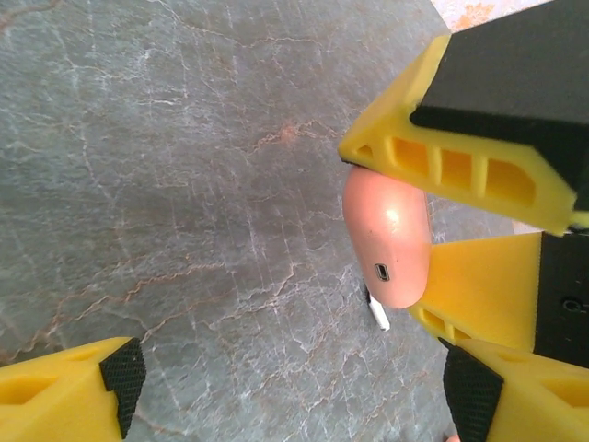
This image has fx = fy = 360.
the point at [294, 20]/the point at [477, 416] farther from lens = the point at [294, 20]
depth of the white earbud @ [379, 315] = 21 cm
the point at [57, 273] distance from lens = 10 cm
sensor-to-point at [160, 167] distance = 13 cm
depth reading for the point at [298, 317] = 17 cm
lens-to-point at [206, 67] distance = 16 cm
